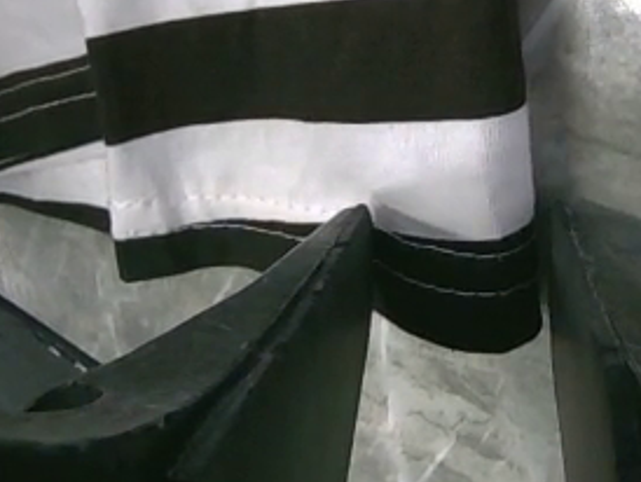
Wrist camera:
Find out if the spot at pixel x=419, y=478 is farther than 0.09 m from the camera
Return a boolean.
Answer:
True
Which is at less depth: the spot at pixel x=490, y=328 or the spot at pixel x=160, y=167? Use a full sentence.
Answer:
Weighing the spot at pixel x=490, y=328 against the spot at pixel x=160, y=167 for camera distance, the nearer is the spot at pixel x=490, y=328.
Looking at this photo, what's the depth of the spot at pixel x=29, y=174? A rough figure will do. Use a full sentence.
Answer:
Relative to the camera, the spot at pixel x=29, y=174 sits at a depth of 0.23 m.
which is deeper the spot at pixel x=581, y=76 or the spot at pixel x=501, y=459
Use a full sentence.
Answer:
Comparing the spot at pixel x=581, y=76 with the spot at pixel x=501, y=459, the object at greater depth is the spot at pixel x=501, y=459.
